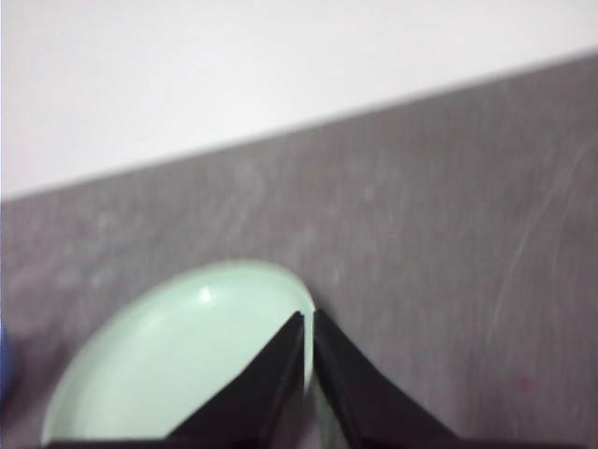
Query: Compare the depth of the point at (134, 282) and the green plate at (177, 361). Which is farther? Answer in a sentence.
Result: The more distant is the point at (134, 282).
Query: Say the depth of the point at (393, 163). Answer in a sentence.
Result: It's roughly 21.1 inches from the lens.
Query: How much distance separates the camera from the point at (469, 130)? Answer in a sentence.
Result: It's roughly 21.7 inches from the lens.
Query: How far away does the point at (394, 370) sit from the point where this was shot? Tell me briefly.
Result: About 10.8 inches from the camera.
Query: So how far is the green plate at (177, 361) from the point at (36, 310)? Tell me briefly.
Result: Just about 9.4 inches.
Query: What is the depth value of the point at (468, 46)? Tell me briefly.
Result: Approximately 25.3 inches.
